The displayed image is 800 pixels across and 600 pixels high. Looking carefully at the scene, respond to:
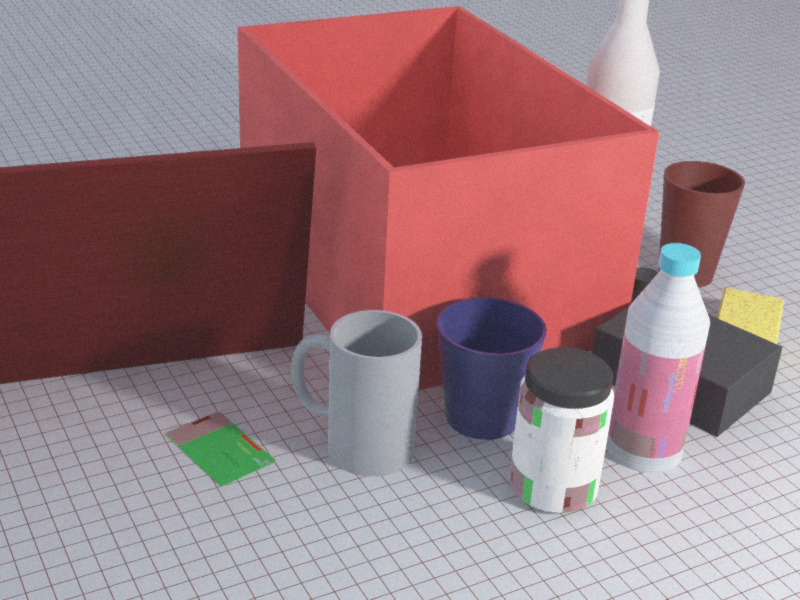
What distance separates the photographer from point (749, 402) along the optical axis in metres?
1.071

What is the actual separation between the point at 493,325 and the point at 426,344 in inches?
2.42

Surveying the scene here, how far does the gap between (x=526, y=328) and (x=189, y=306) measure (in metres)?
0.296

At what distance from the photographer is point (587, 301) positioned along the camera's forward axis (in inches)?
44.10

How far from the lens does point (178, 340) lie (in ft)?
3.565

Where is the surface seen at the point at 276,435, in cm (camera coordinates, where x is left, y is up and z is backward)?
(10.4, -11.4, -101.6)

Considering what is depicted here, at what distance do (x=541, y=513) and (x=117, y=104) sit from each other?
948 millimetres

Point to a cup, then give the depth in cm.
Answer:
(484, 375), 97.9 cm

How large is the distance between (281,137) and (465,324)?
28.6cm

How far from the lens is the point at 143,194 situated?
38.22 inches

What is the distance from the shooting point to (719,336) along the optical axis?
1089mm

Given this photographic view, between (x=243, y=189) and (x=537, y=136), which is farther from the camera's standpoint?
(x=537, y=136)

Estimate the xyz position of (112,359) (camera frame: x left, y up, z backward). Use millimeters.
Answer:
(257, -53, -1079)

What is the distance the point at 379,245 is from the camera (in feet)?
3.292

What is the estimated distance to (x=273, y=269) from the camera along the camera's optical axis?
3.490ft

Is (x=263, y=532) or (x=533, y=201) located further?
(x=533, y=201)

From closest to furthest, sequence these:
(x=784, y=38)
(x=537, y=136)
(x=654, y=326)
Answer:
1. (x=654, y=326)
2. (x=537, y=136)
3. (x=784, y=38)

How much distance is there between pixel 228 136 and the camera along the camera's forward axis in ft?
5.103
